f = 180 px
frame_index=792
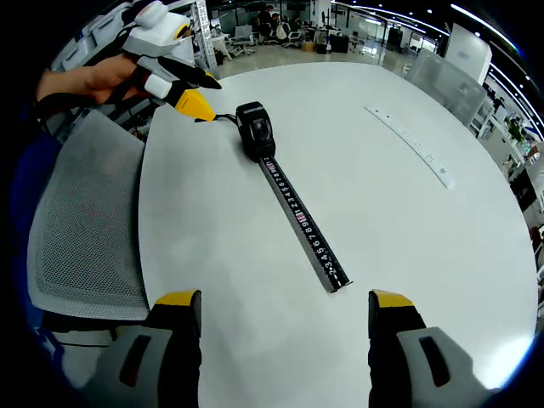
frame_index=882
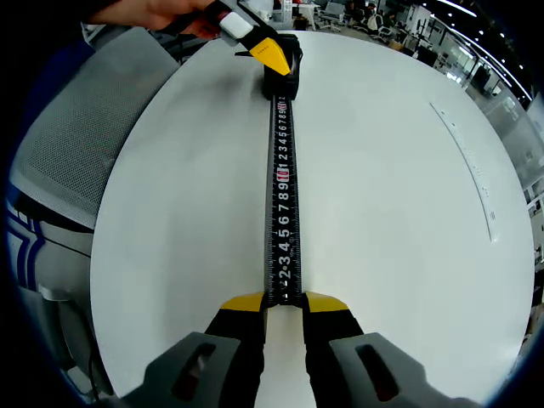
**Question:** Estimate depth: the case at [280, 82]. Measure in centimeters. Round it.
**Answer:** 18 cm.

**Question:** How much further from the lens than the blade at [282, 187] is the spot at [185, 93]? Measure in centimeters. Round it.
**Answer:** 9 cm.

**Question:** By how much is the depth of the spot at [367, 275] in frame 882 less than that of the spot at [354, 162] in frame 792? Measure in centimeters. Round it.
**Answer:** 16 cm.

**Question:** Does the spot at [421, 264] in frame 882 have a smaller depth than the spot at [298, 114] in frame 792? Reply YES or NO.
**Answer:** YES.

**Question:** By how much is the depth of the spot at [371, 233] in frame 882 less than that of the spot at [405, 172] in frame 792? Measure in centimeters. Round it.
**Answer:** 14 cm.

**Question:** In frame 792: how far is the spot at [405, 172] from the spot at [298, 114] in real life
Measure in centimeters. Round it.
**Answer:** 26 cm.

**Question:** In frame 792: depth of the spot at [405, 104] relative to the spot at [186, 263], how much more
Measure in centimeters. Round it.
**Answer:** 21 cm.

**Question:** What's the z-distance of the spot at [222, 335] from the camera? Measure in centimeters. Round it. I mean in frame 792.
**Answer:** 17 cm.

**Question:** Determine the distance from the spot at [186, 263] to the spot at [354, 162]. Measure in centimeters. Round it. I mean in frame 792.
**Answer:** 31 cm.

